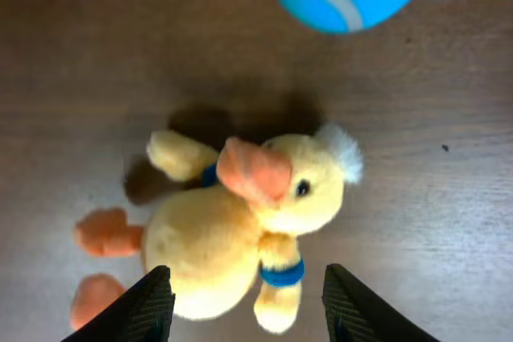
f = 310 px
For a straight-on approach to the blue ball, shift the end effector 30 mm to the right and 74 mm up.
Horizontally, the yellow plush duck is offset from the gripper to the left.
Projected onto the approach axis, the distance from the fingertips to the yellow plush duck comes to 42 mm.
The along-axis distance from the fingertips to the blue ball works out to 51 mm.
